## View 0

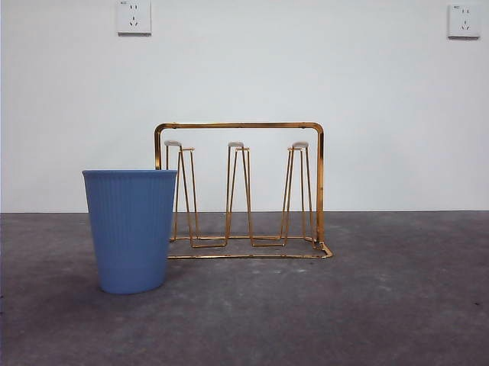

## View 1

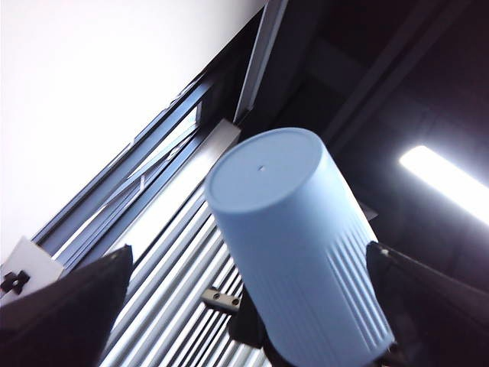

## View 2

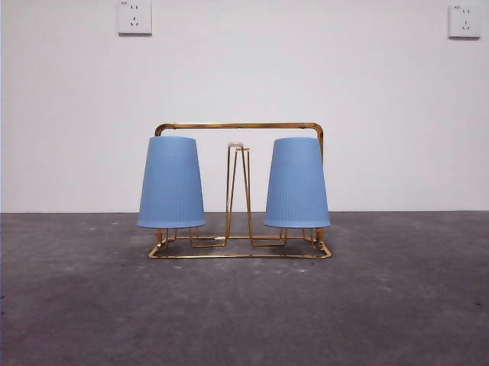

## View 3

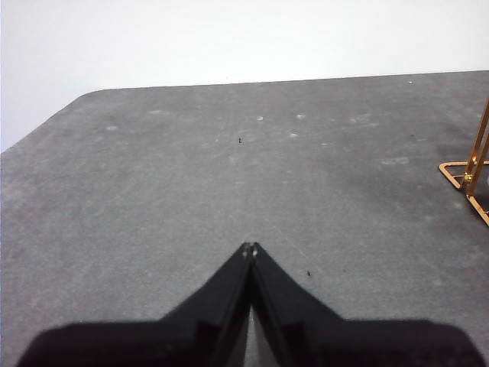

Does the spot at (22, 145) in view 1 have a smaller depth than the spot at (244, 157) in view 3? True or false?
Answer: False.
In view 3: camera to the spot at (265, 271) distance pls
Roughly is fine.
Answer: 10 cm.
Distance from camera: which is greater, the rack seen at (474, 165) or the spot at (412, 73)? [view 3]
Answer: The spot at (412, 73).
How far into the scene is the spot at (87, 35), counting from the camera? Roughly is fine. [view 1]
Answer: 86 cm.
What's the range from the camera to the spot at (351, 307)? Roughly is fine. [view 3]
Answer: 25 cm.
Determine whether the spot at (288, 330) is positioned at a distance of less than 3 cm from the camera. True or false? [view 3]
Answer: False.
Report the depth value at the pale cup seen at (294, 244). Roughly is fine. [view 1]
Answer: 17 cm.
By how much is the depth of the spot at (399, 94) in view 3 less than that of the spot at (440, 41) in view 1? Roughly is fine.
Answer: 149 cm.
